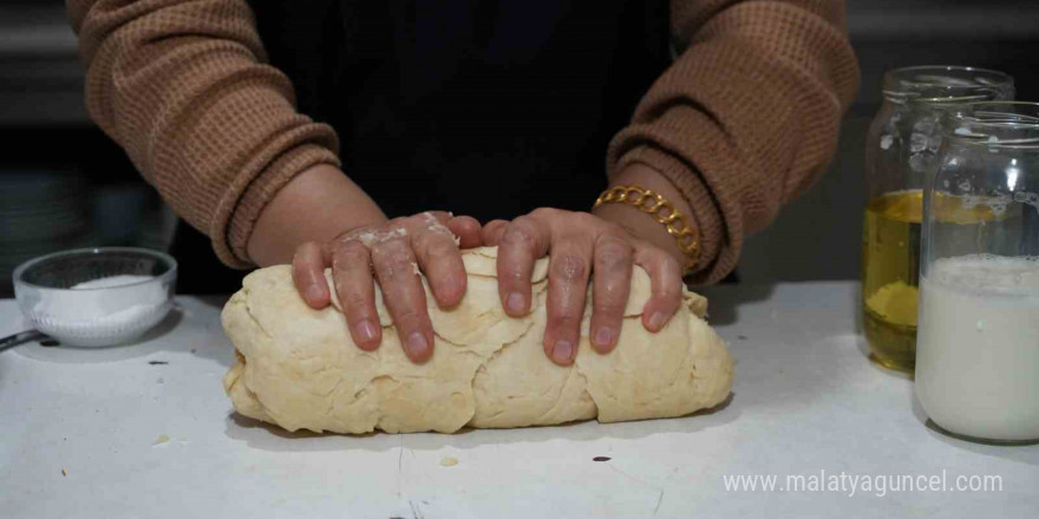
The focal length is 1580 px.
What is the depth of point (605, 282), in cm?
82.9
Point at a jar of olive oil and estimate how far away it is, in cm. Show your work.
Location: (904, 196)
Edge pixels: (871, 359), (935, 66)
Size in pixels = √((935 − 871)² + (359 − 66)²) = 300 px
True size ≈ 16.9 cm
Depth = focal length × true size / size in pixels = 1580 × 16.9 / 300 = 89.0 cm
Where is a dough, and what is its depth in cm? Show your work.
Location: (463, 365)
Edge pixels: (236, 354), (729, 368)
Size in pixels = √((729 − 236)² + (368 − 354)²) = 493 px
True size ≈ 25.7 cm
Depth = focal length × true size / size in pixels = 1580 × 25.7 / 493 = 82.4 cm
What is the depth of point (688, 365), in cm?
83.7
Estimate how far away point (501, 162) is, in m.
1.04
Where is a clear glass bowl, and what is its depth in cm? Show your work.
Location: (96, 294)
Edge pixels: (15, 297), (172, 289)
Size in pixels = √((172 − 15)² + (297 − 289)²) = 157 px
True size ≈ 9.3 cm
Depth = focal length × true size / size in pixels = 1580 × 9.3 / 157 = 93.6 cm
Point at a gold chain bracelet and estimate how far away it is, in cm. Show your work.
Location: (658, 215)
Edge pixels: (614, 186), (699, 247)
Size in pixels = √((699 − 614)² + (247 − 186)²) = 105 px
True size ≈ 6.1 cm
Depth = focal length × true size / size in pixels = 1580 × 6.1 / 105 = 91.8 cm
